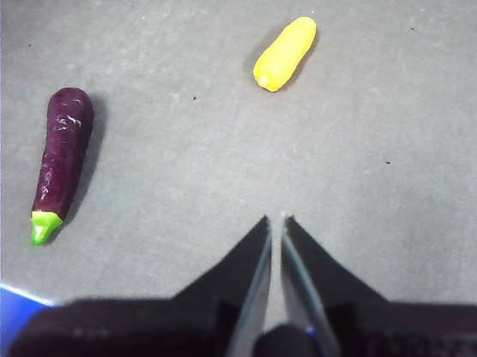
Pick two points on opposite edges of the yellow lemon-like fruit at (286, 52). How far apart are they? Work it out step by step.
Real size: about 4.1 cm
Edges: (272, 43), (299, 61)
Size in pixels = sqrt((299 - 272)^2 + (61 - 43)^2) = 32 px
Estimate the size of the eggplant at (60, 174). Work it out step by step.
Real size: about 15.0 cm
Edges: (52, 231), (74, 88)
Size in pixels = sqrt((74 - 52)^2 + (231 - 88)^2) = 145 px
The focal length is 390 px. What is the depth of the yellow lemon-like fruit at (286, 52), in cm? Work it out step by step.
Depth = focal length * real size / size in pixels = 390 * 4.1 / 32 = 50.0 cm
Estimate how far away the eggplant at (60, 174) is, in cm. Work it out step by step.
Depth = focal length * real size / size in pixels = 390 * 15.0 / 145 = 40.3 cm
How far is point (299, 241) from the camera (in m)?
0.107
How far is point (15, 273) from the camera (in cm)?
35.2
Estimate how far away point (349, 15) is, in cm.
58.3
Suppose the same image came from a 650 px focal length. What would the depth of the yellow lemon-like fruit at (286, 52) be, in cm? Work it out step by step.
Depth = focal length * real size / size in pixels = 650 * 4.1 / 32 = 83.3 cm
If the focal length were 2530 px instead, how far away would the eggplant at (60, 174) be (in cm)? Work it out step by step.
Depth = focal length * real size / size in pixels = 2530 * 15.0 / 145 = 261.7 cm
